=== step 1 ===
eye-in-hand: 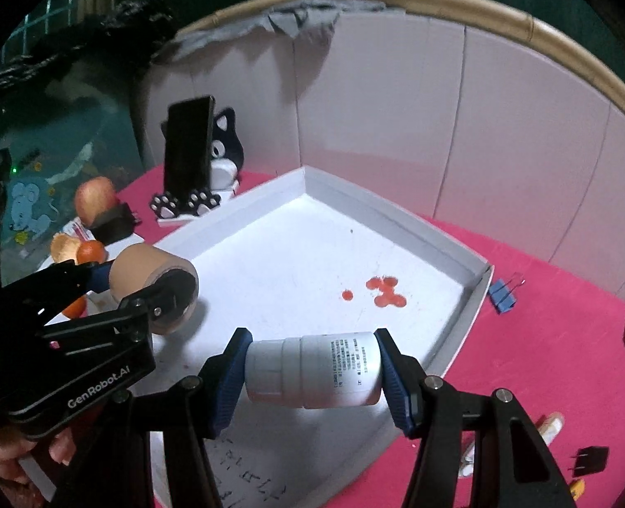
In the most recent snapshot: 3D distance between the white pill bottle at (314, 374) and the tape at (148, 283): 10 centimeters
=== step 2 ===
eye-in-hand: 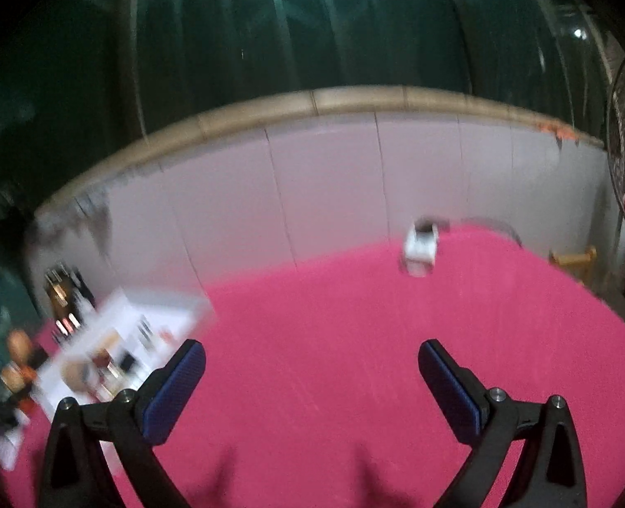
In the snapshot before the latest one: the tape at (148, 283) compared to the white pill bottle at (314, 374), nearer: the white pill bottle
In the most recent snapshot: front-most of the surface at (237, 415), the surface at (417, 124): the surface at (237, 415)
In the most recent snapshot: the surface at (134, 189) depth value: 37 centimeters
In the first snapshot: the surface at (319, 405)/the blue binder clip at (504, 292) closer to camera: the surface at (319, 405)
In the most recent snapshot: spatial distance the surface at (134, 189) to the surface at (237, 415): 41 centimeters
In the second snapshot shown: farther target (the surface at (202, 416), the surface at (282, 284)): the surface at (282, 284)
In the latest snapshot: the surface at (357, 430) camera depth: 18 centimeters
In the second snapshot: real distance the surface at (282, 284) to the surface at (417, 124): 39 centimeters
